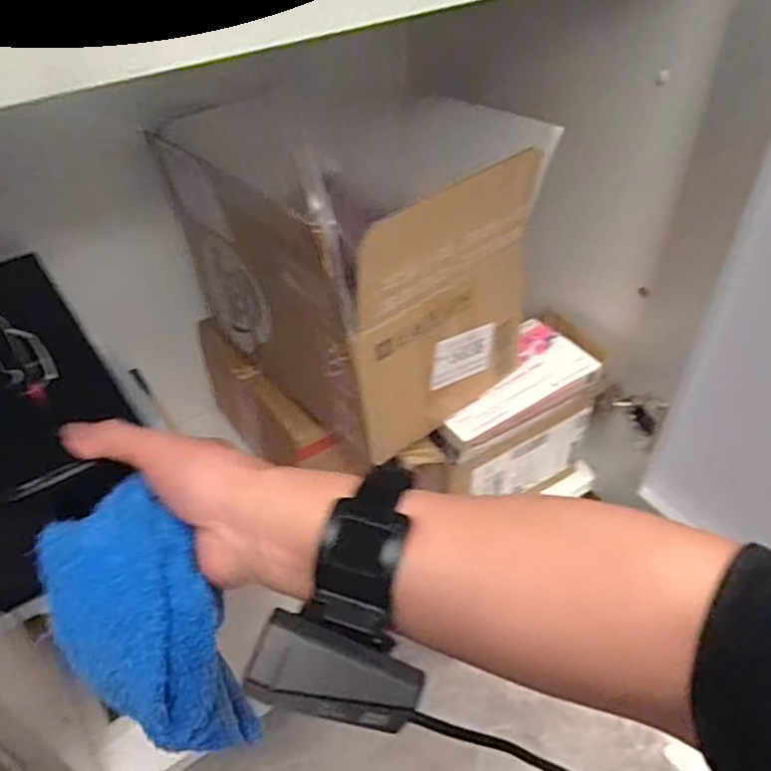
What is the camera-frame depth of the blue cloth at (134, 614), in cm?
32.6
